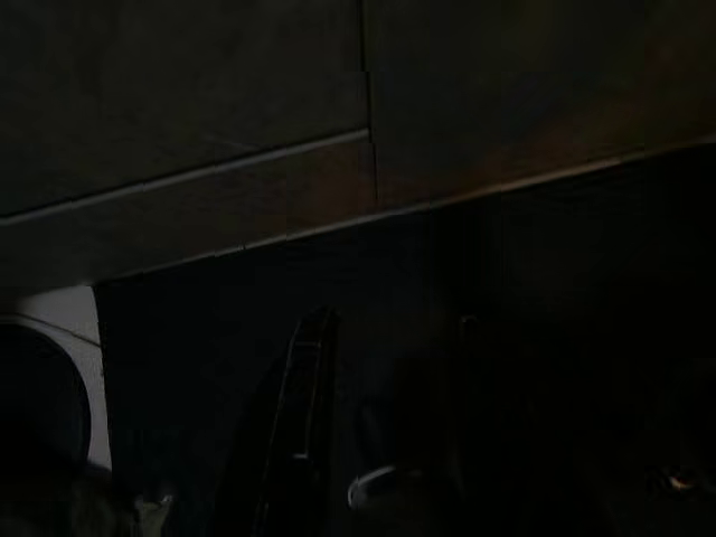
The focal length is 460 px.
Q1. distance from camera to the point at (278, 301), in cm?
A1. ~68.3cm

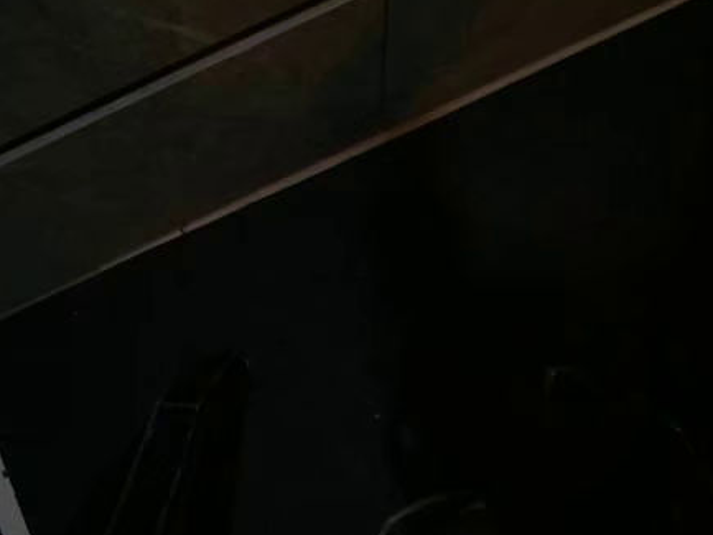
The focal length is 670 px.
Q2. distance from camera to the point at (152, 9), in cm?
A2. ~27.9cm

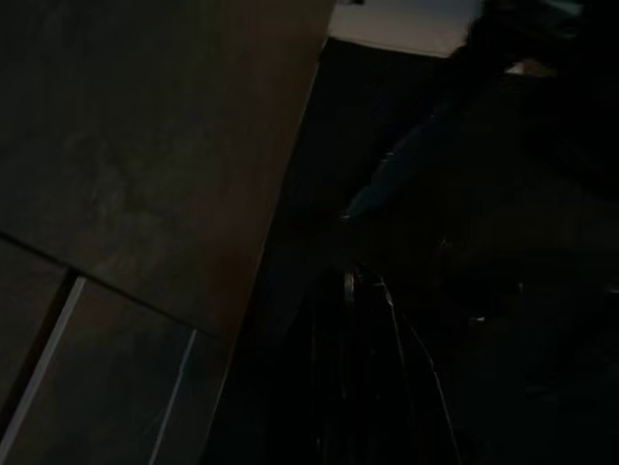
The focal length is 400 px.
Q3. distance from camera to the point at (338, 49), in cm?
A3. ~101.7cm

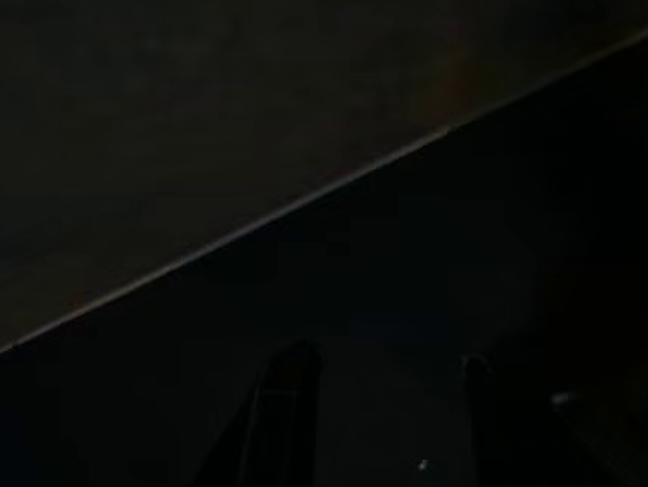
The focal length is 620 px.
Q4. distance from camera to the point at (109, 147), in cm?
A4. ~34.1cm

